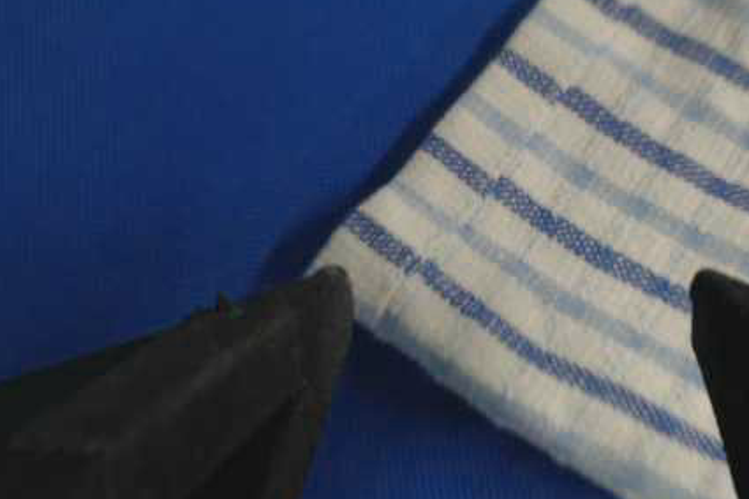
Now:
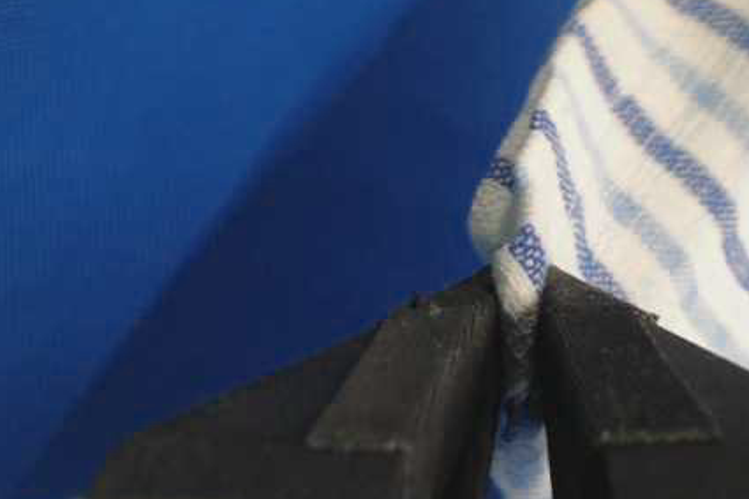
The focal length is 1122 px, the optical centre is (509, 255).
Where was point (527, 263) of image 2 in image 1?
moved
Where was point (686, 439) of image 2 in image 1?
on the gripper
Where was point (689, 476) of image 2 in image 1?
on the gripper
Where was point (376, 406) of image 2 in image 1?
on the gripper
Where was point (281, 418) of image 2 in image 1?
on the gripper
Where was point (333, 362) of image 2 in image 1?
on the gripper
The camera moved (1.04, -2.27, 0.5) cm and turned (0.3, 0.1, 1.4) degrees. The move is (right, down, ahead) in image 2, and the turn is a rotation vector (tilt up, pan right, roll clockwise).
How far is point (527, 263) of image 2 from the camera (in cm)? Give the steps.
Same point in image 1: it moved, so can't triangulate
Depth ≈ 14.0 cm
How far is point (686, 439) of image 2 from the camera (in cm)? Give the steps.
Same point in image 1: it moves with the camera, so can't triangulate
Depth ≈ 9.3 cm
